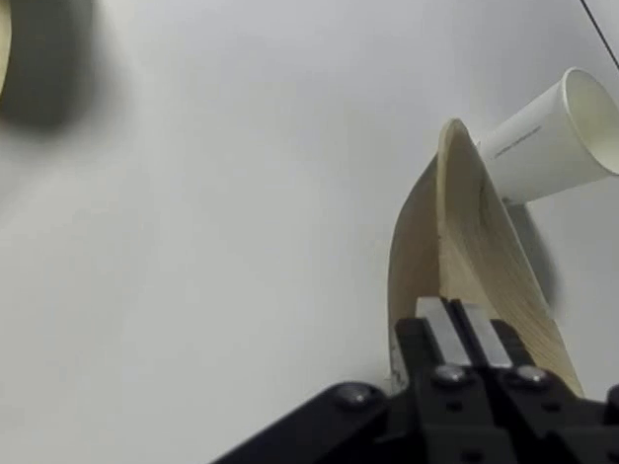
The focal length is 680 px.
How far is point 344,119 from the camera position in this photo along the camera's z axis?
43.7cm

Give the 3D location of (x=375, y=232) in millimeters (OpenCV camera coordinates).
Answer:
(41, 1, 419)

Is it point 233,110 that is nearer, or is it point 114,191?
point 114,191

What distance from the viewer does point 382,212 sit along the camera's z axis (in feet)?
1.407

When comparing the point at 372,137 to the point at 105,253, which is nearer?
the point at 105,253

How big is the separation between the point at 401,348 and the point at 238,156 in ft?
0.807

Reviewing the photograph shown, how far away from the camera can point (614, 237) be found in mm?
616

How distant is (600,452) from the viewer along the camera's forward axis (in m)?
0.096

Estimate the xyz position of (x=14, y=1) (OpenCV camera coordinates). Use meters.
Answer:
(-0.137, -0.107, 0.321)

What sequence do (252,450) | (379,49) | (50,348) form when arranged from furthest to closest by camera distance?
(379,49) → (50,348) → (252,450)

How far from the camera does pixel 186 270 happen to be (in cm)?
32.4

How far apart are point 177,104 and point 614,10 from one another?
666 mm

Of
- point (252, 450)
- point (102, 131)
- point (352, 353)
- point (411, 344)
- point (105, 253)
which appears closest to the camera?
point (252, 450)

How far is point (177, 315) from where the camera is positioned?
1.025 ft

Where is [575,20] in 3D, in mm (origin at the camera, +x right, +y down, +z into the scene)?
(286, -227, 735)

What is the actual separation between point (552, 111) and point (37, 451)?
1.182ft

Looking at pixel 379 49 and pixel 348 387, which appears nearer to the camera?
pixel 348 387

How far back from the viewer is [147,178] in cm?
33.0

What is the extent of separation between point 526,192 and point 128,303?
0.314 meters

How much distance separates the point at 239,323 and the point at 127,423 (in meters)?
0.075

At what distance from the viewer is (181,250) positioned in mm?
327

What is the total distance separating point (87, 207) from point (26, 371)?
0.257 feet

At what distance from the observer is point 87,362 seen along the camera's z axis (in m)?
0.279
